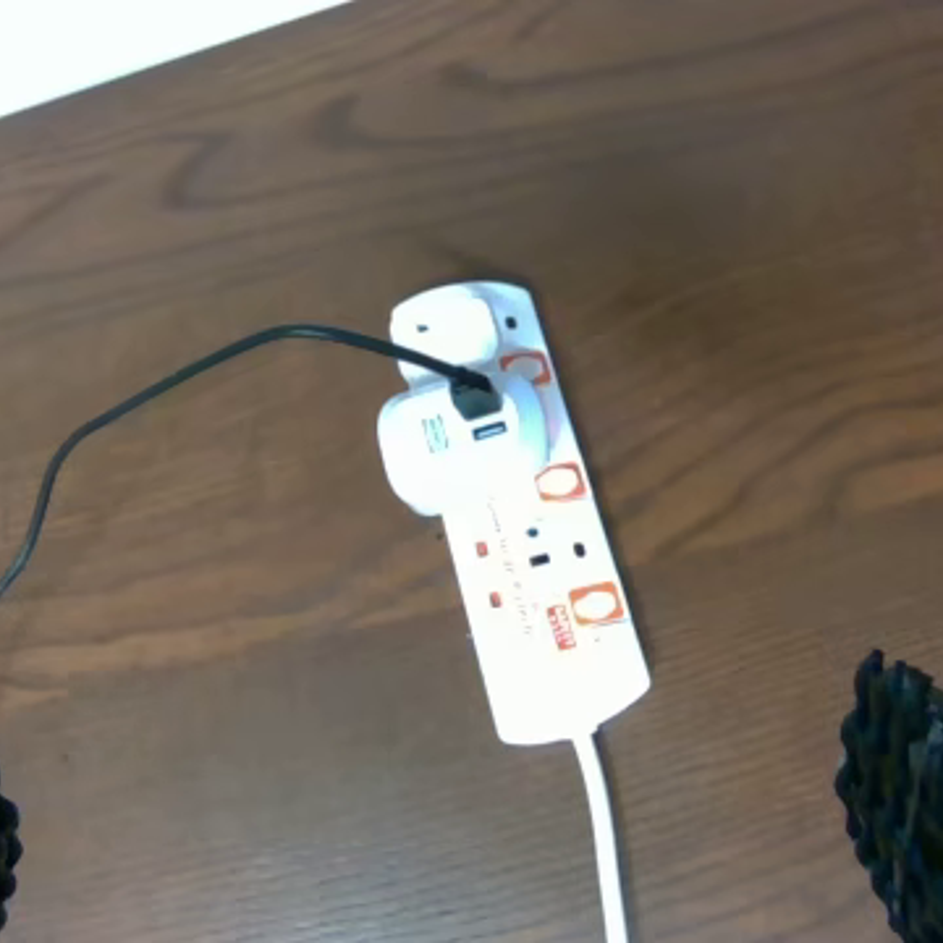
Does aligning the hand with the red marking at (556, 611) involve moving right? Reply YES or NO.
YES

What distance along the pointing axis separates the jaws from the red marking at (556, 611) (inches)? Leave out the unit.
8.7

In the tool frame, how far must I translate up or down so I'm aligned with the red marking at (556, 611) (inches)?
down: 5.0

